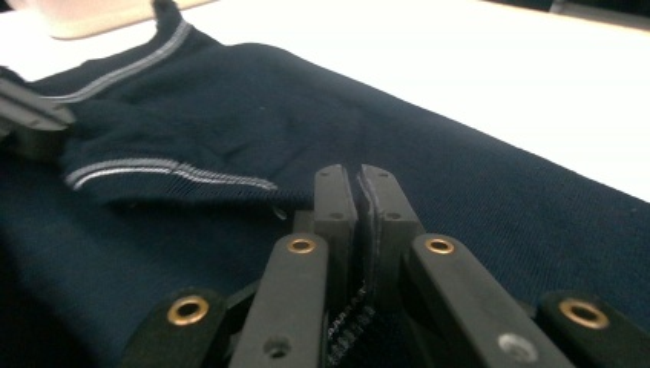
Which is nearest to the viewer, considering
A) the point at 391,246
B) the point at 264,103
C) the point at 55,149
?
the point at 391,246

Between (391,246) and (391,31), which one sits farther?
(391,31)

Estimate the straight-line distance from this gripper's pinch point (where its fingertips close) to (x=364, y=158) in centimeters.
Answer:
9.0

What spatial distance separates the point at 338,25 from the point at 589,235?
12.36 inches

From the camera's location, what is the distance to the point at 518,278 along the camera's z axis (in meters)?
0.135

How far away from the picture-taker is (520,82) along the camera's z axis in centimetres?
28.0

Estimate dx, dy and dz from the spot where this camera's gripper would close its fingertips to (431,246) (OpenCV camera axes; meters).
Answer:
(0.015, 0.007, -0.038)

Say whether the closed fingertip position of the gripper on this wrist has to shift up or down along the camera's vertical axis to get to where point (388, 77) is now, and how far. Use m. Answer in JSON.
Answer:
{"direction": "up", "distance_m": 0.097}

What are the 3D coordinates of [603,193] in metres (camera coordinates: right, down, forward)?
(0.143, 0.005, 0.170)

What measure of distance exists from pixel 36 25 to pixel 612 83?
569 mm

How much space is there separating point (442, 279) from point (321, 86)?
22.0 centimetres

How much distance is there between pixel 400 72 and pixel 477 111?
0.077 metres

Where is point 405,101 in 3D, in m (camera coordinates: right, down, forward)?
(0.057, -0.058, 0.235)

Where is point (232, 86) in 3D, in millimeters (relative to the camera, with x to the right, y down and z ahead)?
(-73, -77, 263)

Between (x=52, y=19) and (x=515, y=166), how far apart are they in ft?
1.395

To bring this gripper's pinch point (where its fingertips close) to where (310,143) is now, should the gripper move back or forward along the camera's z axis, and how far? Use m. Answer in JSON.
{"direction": "forward", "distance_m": 0.099}

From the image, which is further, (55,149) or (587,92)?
(587,92)

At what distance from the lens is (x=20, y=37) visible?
0.337m

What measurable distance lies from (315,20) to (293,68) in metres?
0.138

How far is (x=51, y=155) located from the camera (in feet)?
0.574

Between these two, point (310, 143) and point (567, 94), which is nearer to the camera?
point (310, 143)

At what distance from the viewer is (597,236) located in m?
0.154

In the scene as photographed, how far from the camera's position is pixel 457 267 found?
66mm

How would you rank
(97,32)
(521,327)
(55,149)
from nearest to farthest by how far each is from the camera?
(521,327) → (55,149) → (97,32)

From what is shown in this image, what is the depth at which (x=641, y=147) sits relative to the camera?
21.9 centimetres

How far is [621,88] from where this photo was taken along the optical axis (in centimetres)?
27.4

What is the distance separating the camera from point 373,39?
34.3cm
